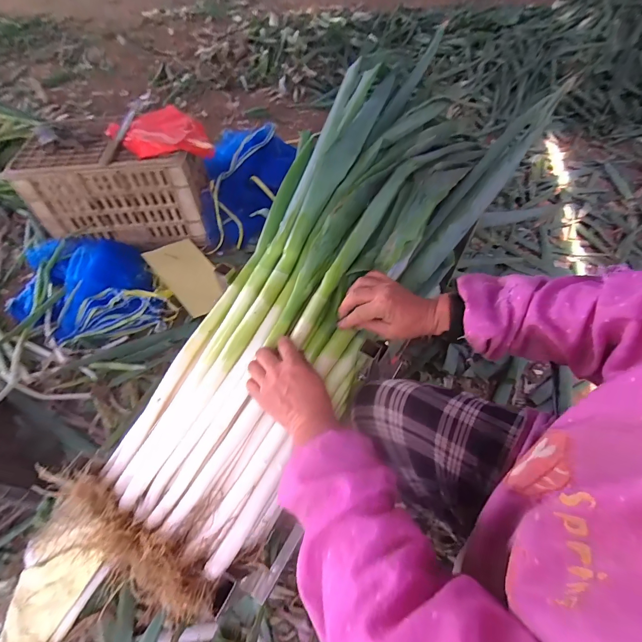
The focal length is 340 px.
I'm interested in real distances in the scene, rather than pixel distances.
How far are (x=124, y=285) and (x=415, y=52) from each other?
2087 millimetres

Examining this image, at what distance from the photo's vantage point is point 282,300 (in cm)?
50.3

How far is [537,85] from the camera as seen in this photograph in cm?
176.5

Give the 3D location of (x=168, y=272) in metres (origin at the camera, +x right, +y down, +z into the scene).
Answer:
(-0.494, -0.156, 1.086)

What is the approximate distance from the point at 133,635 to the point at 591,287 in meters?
0.88

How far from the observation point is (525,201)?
1.33 m

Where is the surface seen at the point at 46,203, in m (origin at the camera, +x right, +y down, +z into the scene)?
(-0.811, -0.347, 0.994)

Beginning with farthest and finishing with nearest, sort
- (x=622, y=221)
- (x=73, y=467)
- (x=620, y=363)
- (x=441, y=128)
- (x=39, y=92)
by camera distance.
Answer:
(x=39, y=92)
(x=622, y=221)
(x=441, y=128)
(x=73, y=467)
(x=620, y=363)

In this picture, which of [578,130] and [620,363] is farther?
[578,130]

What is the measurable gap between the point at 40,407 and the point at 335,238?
854mm

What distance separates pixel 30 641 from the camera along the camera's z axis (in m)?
0.57

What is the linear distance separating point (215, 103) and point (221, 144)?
0.64 metres

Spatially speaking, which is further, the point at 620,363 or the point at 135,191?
the point at 135,191

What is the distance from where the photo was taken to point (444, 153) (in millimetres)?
578

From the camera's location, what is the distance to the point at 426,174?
1.797 feet

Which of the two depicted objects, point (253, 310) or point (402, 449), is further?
point (253, 310)

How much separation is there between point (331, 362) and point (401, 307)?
133 millimetres

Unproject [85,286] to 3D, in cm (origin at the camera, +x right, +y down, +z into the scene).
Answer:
(-65.6, -9.6, 93.7)

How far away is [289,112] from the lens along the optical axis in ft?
6.25

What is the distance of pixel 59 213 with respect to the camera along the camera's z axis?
3.353ft

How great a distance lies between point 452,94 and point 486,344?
1.94 meters

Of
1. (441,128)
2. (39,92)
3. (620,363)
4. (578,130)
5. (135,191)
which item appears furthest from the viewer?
(39,92)

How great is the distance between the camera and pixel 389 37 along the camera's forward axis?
2233 millimetres
